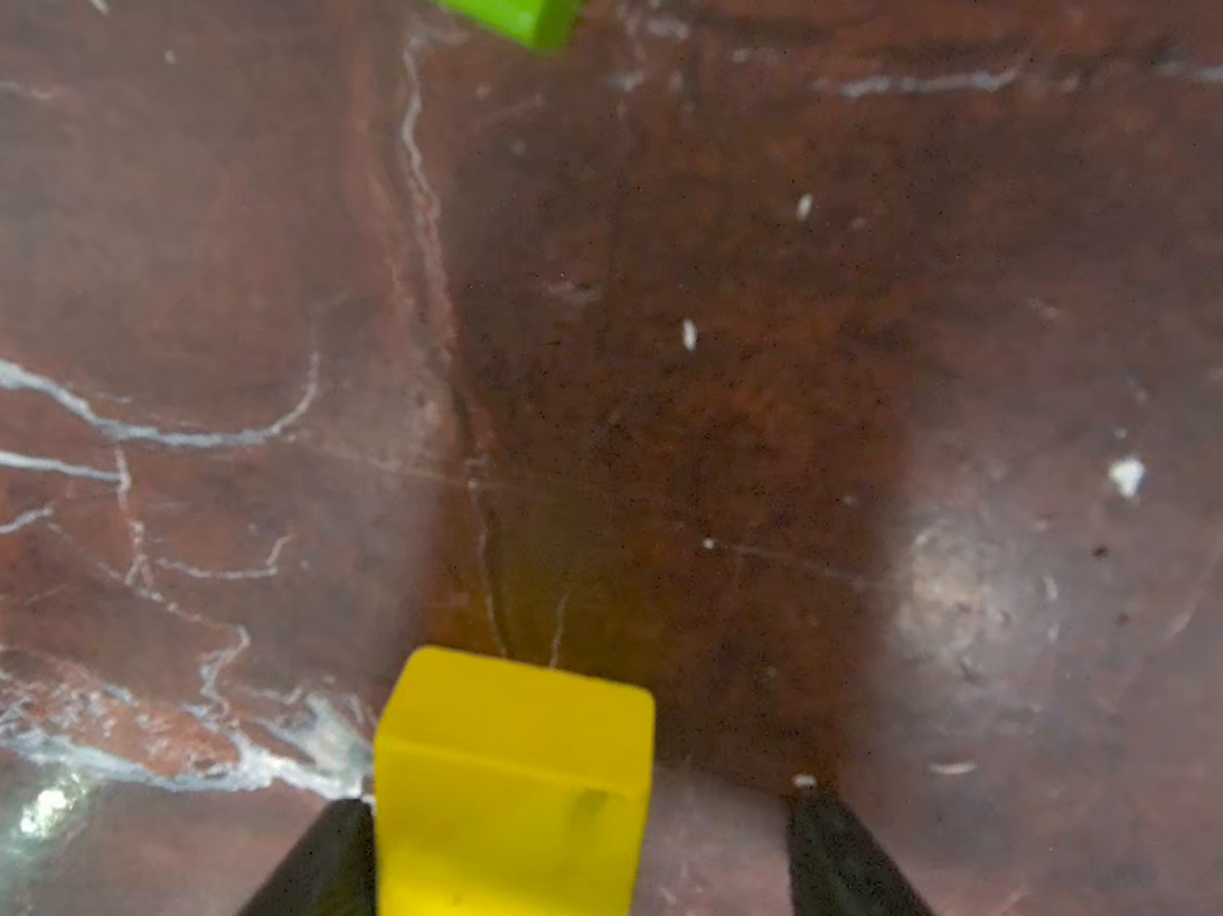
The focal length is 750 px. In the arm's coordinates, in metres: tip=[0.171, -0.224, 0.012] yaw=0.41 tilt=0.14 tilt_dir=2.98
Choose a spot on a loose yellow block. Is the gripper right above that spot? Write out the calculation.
Loose yellow block: at (501, 858)
Where the gripper would land: (584, 836)
Error right in the image ≈ -0.008 m
Error up in the image ≈ 0.008 m (measured parallel to the ground, though from here the point appears below the landing spot)
Image right, in the arm's axes = (cos(yaw), sin(yaw)) = (cos(0.41), sin(0.41)) = (0.917, 0.399)
Image up, in the arm's axes = (-sin(yaw), cos(yaw)) = (-0.399, 0.917)
Move = error right × image right + error up × image up = -0.008 × (0.917, 0.399) + 0.008 × (-0.399, 0.917) = (-0.011, 0.004) m
New position = tip + move = (0.171, -0.224) + (-0.011, 0.004) = (0.160, -0.220) m
Distance to move = √((-0.011)² + 0.004²) = 0.012 m
Lined up (within 0.02 m)? 0.012 < 0.02, so yes
